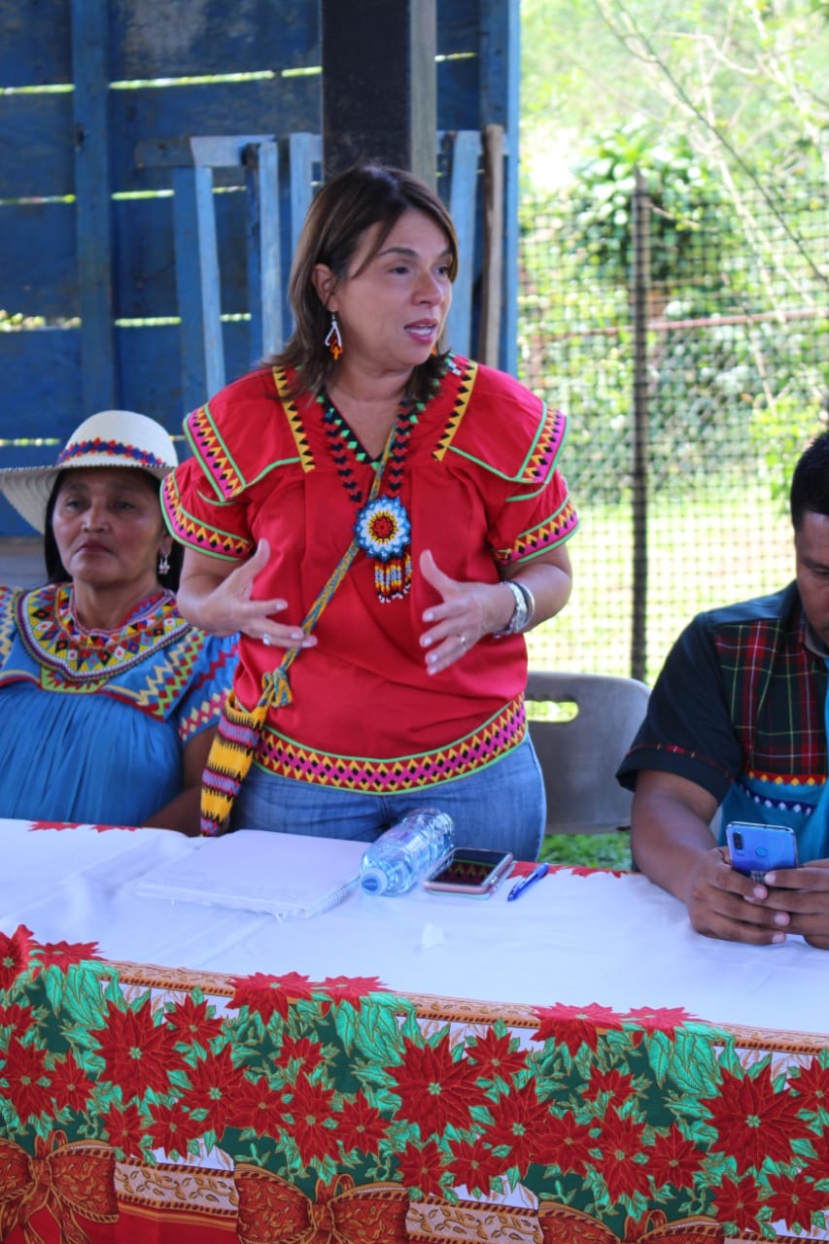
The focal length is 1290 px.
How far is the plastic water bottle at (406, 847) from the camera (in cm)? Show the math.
Opposite edges: (362, 889), (451, 819)
Actual size across the line of sight ≈ 16.5 cm
Apparent size = sqrt((451 - 362)^2 + (889 - 819)^2) = 113 px
Distance = focal length * actual size / apparent size = 1290 * 16.5 / 113 = 188.4 cm
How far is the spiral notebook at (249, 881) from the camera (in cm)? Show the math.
Opposite edges: (155, 868), (348, 894)
Actual size across the line of sight ≈ 28.3 cm
Apparent size = sqrt((348 - 155)^2 + (894 - 868)^2) = 195 px
Distance = focal length * actual size / apparent size = 1290 * 28.3 / 195 = 187.2 cm
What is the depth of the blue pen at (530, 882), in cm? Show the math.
Opposite edges: (507, 898), (548, 864)
Actual size across the line of sight ≈ 7.7 cm
Apparent size = sqrt((548 - 507)^2 + (898 - 864)^2) = 53 px
Distance = focal length * actual size / apparent size = 1290 * 7.7 / 53 = 187.4 cm
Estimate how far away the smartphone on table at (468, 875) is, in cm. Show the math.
Opposite edges: (424, 887), (513, 857)
Actual size across the line of sight ≈ 13.7 cm
Apparent size = sqrt((513 - 424)^2 + (887 - 857)^2) = 94 px
Distance = focal length * actual size / apparent size = 1290 * 13.7 / 94 = 188.0 cm
